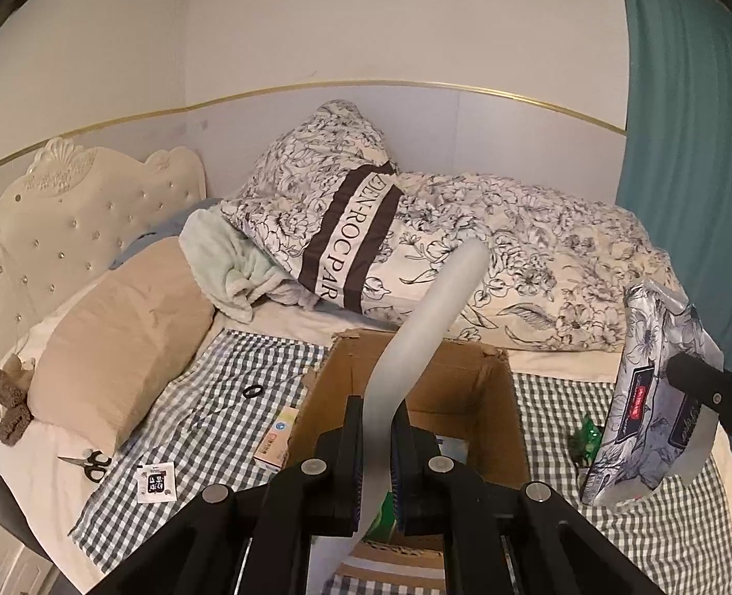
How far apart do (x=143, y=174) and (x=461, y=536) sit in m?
1.536

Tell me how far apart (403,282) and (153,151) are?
1.405m

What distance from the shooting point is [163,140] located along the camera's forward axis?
1.202 m

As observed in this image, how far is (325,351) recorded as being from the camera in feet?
1.952

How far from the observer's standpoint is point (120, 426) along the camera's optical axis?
32.3 centimetres

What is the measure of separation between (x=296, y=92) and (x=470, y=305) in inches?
46.65

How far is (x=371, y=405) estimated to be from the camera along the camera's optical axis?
4.03 inches

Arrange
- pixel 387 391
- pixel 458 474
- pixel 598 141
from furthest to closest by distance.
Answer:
pixel 598 141
pixel 387 391
pixel 458 474

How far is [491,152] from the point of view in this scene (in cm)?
108.9

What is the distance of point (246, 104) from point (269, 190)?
29.84 inches

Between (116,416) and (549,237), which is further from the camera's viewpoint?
(549,237)

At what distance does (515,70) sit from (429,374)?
1188 mm

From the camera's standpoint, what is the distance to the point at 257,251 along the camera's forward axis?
2.257 feet

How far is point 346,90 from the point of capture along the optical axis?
1.109m

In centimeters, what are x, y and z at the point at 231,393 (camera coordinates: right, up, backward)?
(-23.1, -16.1, -49.3)

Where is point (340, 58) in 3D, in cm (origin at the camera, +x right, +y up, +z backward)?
(-11.1, 99.5, -104.4)

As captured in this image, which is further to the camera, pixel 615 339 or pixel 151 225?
pixel 151 225

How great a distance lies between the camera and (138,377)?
40.6cm

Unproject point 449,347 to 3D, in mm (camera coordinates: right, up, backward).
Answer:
(108, -65, -400)

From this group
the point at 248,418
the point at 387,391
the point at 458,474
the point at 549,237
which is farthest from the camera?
the point at 549,237

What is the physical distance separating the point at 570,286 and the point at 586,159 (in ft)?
2.613

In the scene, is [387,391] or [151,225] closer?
[387,391]

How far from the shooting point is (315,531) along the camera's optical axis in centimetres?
5.8
